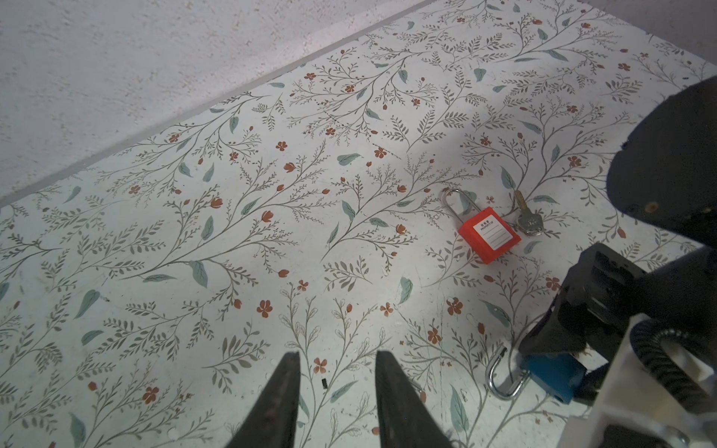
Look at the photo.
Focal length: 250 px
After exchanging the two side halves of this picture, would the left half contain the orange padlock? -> yes
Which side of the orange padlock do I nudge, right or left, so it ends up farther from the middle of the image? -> left
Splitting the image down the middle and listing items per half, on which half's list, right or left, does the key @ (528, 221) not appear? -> left
